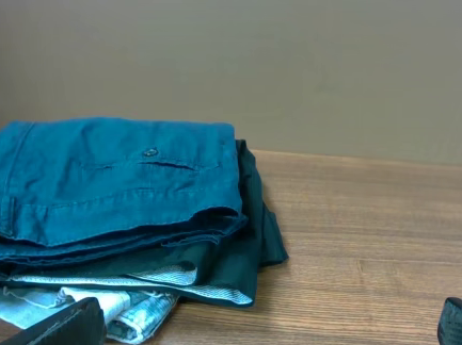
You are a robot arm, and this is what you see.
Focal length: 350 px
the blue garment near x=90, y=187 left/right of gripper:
left
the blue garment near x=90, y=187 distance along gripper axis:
19.7 centimeters
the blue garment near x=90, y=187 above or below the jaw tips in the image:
above
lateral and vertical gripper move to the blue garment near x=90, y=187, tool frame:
left by 15.9 centimeters / down by 5.5 centimeters
